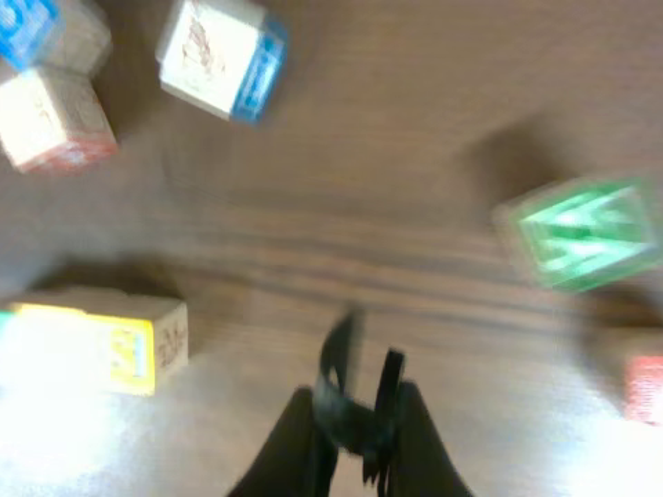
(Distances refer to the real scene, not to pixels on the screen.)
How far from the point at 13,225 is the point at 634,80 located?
28.5 cm

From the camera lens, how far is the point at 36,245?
22.2cm

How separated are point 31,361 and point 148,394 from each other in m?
0.055

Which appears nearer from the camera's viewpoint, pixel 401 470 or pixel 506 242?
pixel 401 470

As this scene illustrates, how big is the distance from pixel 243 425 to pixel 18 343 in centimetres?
10.8

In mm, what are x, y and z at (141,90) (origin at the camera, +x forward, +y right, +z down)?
(201, -86, -72)

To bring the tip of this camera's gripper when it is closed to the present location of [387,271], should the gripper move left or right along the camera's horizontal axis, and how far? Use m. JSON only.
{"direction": "right", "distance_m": 0.025}

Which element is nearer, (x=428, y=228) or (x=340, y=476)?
(x=428, y=228)

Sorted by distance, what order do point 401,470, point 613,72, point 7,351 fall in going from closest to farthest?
1. point 401,470
2. point 613,72
3. point 7,351

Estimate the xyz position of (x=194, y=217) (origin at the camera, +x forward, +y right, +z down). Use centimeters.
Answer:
(20.6, -6.3, -1.4)

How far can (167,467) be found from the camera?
9.03 inches

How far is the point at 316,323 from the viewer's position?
20.5 centimetres

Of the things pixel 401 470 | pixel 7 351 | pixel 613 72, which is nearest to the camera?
pixel 401 470

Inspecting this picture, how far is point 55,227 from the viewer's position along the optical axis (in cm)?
21.8

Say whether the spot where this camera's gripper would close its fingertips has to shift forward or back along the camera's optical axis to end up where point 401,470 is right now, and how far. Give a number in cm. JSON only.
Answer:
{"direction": "back", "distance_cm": 3.4}

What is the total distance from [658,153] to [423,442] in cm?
16.8

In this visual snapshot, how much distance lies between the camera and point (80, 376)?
0.192 metres

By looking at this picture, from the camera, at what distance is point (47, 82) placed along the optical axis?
17.6cm

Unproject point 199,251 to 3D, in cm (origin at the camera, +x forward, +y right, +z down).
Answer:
(20.9, -6.1, 0.2)

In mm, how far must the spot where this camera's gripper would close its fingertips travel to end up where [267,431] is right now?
137

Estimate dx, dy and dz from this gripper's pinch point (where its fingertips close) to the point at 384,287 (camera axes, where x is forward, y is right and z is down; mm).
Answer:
(102, 24, -17)

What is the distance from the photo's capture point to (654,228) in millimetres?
177

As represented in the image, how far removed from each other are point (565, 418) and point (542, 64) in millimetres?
148

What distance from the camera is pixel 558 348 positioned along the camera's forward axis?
0.622ft

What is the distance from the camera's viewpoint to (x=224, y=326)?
0.696ft

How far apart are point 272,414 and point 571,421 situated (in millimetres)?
134

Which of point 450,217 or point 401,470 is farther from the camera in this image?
point 450,217
